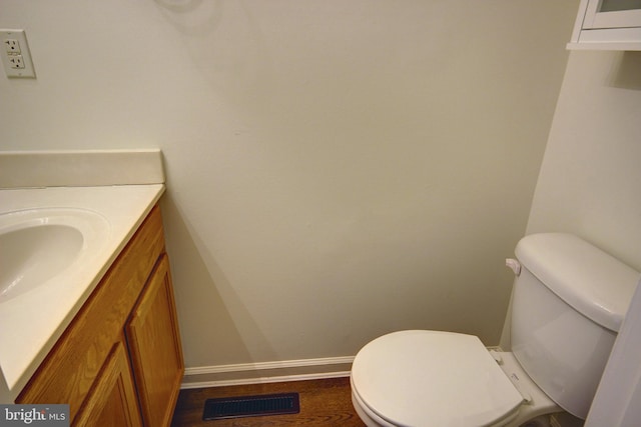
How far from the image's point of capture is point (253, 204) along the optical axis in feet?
4.47

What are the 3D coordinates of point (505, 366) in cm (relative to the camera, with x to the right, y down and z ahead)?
(57, 47, 120)

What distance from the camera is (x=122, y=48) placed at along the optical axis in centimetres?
114

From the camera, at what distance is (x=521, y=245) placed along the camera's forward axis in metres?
1.17

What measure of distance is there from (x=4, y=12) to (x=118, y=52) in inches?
11.7

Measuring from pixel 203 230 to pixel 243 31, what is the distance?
0.67m

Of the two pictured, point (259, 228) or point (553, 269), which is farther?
point (259, 228)

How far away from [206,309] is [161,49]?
3.03ft

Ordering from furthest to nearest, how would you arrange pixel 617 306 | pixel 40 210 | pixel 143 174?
pixel 143 174
pixel 40 210
pixel 617 306

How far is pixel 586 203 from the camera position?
1.22 meters

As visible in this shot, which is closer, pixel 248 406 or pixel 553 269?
pixel 553 269

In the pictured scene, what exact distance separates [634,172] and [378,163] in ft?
2.37

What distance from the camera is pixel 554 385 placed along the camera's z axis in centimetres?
108

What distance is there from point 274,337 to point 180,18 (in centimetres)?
118

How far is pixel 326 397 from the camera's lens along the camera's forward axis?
158cm

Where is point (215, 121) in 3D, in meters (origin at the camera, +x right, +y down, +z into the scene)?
(-0.33, -0.29, 1.24)

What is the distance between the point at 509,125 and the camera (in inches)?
53.7

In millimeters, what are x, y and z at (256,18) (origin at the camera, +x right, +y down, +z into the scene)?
(-188, -576, 1150)

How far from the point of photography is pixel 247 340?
5.15ft

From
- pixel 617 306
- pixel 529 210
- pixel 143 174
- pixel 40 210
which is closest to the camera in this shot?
pixel 617 306

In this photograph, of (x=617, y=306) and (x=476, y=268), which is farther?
(x=476, y=268)

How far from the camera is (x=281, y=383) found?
164cm

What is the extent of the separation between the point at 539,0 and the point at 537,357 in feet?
3.57
